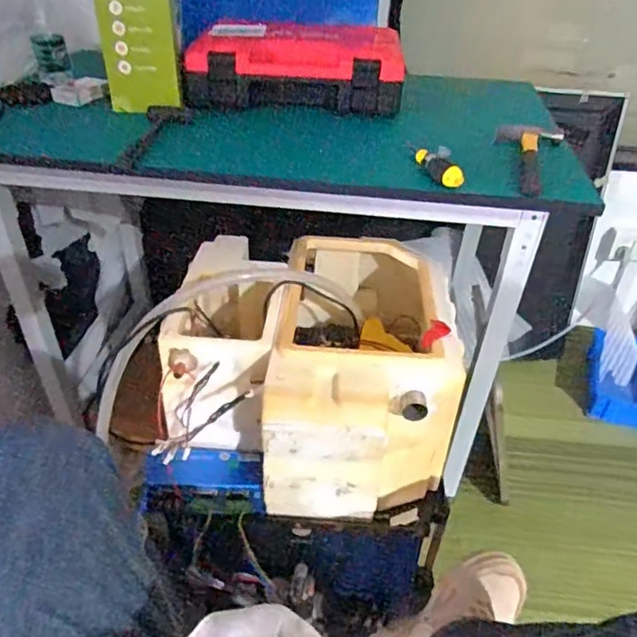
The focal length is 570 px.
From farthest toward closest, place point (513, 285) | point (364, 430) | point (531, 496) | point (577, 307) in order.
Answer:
point (577, 307) → point (531, 496) → point (513, 285) → point (364, 430)

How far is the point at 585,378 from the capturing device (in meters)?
1.50

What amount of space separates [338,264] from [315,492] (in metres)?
0.41

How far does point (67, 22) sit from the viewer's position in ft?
4.26

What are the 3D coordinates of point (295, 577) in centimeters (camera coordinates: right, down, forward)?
(-3.3, 37.0, 81.3)

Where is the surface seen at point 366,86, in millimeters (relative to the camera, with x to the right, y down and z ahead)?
(80, -385, 945)

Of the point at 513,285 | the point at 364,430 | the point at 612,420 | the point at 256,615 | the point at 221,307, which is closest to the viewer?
the point at 256,615

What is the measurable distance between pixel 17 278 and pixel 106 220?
333mm

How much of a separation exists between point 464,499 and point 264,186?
0.78 meters

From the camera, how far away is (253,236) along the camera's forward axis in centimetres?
155.2

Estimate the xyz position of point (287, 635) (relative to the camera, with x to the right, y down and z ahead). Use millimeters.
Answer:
(-21, 214, 386)

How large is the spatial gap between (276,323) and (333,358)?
104mm

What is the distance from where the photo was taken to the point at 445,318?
0.77 meters

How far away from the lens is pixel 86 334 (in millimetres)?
1413

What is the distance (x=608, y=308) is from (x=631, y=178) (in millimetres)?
344

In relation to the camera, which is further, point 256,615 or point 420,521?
point 420,521

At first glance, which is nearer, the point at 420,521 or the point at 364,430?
the point at 364,430

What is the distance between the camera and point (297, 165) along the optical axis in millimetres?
994

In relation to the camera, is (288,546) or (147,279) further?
(147,279)

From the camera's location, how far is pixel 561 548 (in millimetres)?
1174

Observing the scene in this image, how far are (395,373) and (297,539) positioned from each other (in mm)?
289

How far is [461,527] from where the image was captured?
1225 millimetres

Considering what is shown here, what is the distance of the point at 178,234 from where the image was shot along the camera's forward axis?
1.53m
